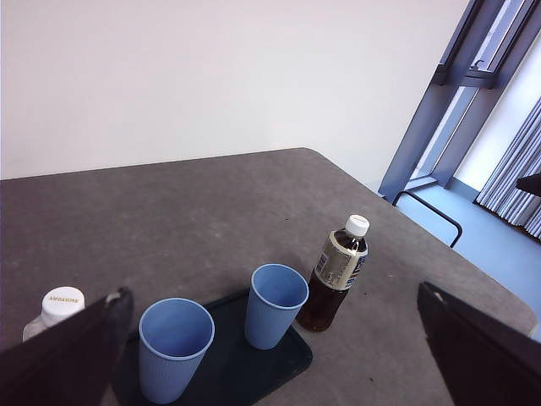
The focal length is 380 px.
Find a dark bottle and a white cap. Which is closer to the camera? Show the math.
Dark bottle: pixel (337, 272), depth ~ 57.1 cm
White cap: pixel (63, 303), depth ~ 30.5 cm
Compare the depths: 30.5 < 57.1
Closer to the camera: white cap
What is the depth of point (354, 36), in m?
1.128
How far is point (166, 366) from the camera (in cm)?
41.2
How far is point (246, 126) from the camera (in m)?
1.055
